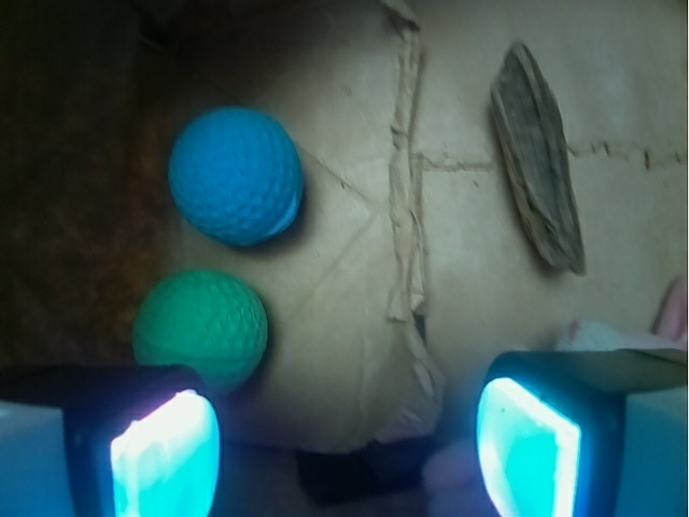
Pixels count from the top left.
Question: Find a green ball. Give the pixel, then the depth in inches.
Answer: column 200, row 326, 3.9 inches

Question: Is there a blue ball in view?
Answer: yes

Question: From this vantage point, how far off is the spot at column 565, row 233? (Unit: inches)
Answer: approx. 3.6 inches

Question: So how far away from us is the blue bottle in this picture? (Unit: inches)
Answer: I don't see the blue bottle anywhere in the frame.

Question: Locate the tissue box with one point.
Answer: I don't see the tissue box anywhere in the frame.

